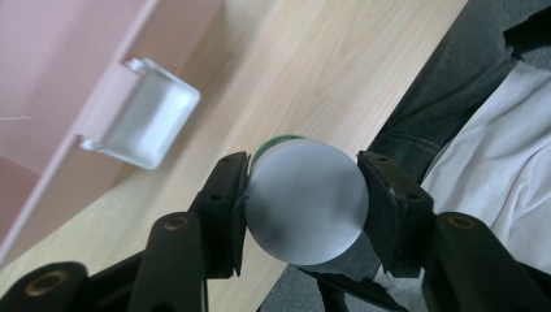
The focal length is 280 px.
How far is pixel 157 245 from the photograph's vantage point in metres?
0.061

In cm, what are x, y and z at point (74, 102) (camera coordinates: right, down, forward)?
(-15.7, -4.2, 21.9)

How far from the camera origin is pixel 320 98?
0.256 metres

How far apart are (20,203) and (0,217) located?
20mm

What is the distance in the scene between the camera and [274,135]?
10.02 inches

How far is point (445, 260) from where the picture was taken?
0.062 metres

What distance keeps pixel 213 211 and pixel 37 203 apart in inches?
3.38

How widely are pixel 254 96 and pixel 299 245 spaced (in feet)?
0.575

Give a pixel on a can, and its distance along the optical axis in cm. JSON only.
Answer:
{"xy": [303, 199], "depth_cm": 9.0}

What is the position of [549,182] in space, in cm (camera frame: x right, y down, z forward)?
(30.2, 2.9, 31.0)

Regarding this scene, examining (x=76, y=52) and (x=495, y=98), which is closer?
(x=76, y=52)

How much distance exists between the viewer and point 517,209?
31.6 cm

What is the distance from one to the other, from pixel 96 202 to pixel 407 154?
1.130ft

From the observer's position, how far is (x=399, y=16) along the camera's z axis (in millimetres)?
255

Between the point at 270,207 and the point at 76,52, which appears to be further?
the point at 76,52

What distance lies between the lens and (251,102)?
245 millimetres

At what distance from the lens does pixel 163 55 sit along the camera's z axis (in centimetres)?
15.7

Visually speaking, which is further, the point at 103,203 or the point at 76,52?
the point at 103,203
